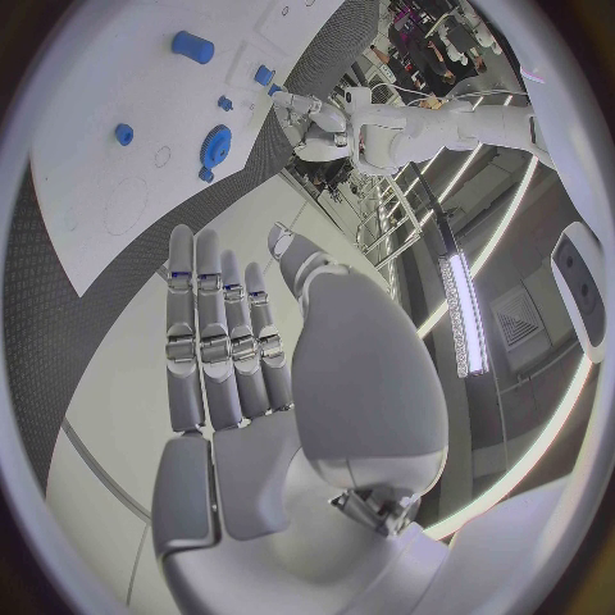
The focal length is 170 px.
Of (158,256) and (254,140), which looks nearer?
(158,256)

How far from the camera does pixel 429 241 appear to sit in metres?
2.39

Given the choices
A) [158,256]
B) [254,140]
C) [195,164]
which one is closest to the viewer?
[195,164]

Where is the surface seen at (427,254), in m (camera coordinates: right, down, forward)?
(2.055, -0.683, 2.330)

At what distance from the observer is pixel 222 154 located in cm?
21.7

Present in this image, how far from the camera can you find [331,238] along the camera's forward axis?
121.2 centimetres

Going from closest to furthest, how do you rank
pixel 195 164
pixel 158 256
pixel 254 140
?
pixel 195 164 < pixel 158 256 < pixel 254 140

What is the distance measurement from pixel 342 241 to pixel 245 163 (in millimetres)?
978

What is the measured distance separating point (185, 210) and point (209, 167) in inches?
3.44

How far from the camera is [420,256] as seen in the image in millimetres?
2438

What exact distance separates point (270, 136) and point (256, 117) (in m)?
0.14

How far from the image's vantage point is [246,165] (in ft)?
1.24

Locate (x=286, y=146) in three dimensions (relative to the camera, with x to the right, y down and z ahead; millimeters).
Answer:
(-56, -475, 535)

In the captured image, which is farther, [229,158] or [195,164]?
[229,158]

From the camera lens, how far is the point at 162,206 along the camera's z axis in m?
0.19

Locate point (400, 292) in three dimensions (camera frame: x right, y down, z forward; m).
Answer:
(1.587, -0.176, 2.503)

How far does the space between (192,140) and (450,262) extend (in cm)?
79.0

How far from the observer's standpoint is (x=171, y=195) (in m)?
0.19

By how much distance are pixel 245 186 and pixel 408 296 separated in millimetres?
2599

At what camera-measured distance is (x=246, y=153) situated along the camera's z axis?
326mm

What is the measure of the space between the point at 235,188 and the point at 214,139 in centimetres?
24.3

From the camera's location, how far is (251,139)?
29.9 centimetres
